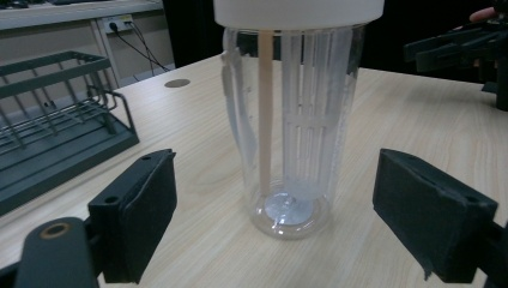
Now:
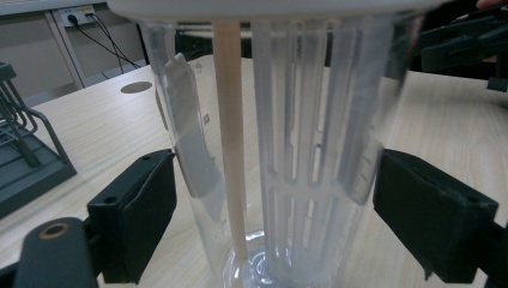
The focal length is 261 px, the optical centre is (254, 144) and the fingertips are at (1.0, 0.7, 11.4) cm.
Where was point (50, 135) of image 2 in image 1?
[127, 111]
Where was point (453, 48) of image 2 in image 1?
[441, 53]
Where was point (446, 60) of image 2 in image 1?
[435, 63]
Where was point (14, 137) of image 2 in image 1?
[103, 110]
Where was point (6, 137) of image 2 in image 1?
[94, 111]
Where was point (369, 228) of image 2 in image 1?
[360, 184]
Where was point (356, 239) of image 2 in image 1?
[349, 189]
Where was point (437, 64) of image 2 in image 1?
[429, 66]
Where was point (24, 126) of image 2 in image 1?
[104, 105]
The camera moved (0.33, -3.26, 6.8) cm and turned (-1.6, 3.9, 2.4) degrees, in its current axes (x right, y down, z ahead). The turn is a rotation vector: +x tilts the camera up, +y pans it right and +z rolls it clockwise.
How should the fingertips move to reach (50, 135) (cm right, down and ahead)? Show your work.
In image 1: (127, 111)
Lens distortion: small
With the camera's turn undone = (127, 111) rotated by (1.6, -3.9, -2.4) degrees = (102, 108)
Parallax in x = 102 − 50 = 52 px
Pixels from centre = 102 − 254 = -152 px
Depth = (focal length × move right − pixels from centre × move ahead) ÷ parallax = (261 × 0.33 − (-152) × 6.8) ÷ 52 = (86.13 − (-1033.6)) ÷ 52 = 1119.73 ÷ 52 = 21.5 cm
Right of the camera = (x − centre x) × depth ÷ focal length = (50 − 254) × 21.5 ÷ 261 = -16.8 cm
Down from the camera = (y − centre y) × depth ÷ focal length = (135 − 144) × 21.5 ÷ 261 = -0.7 cm
From the fingertips = (right, down, depth) − fingertips = (-16.8, -0.7, 21.5) − (1.0, 0.7, 11.4) = (-17.8, -1.4, 10.1) cm
Would closing now pinch that exact spot? no
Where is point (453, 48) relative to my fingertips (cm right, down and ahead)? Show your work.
In image 1: (441, 53)
Lens distortion: small
With the camera's turn undone = (441, 53) rotated by (1.6, -3.9, -2.4) degrees = (413, 42)
Parallax in x = 413 − 453 = -40 px
Pixels from centre = 413 − 254 = 159 px
Depth = (focal length × move right − pixels from centre × move ahead) ÷ parallax = (261 × 0.33 − 159 × 6.8) ÷ (-40) = (86.13 − 1081.2) ÷ (-40) = -995.07 ÷ (-40) = 24.9 cm
Right of the camera ≈ 19.2 cm
Down from the camera ≈ -9.2 cm
From the fingertips = (right, down, depth) − fingertips = (19.2, -9.2, 24.9) − (1.0, 0.7, 11.4) = (18.2, -9.9, 13.5) cm
Would closing now pinch that exact spot? no
